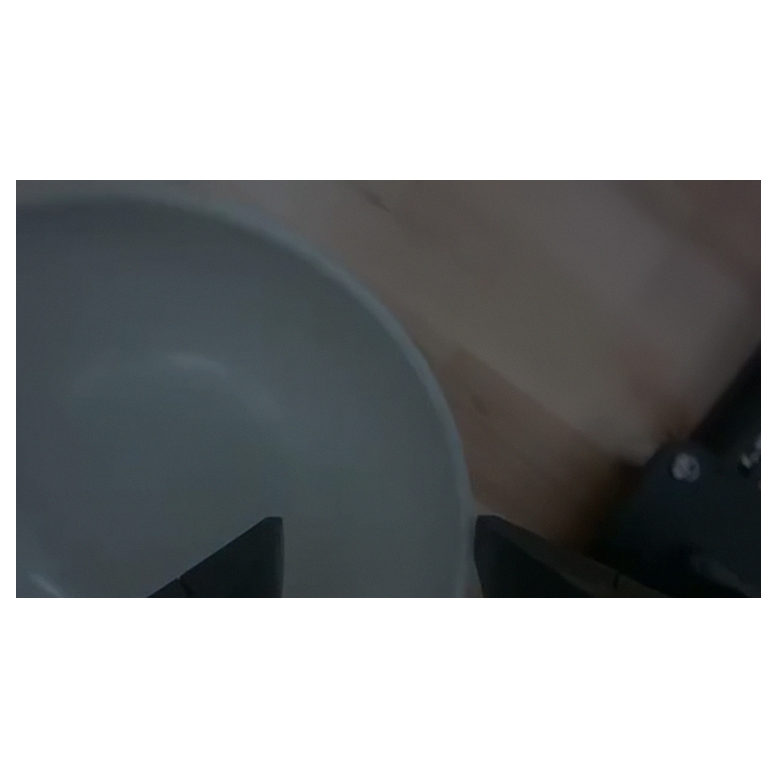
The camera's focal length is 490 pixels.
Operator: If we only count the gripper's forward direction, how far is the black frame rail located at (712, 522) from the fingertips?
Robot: 0.056 metres.
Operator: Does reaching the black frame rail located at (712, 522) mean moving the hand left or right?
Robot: Right.
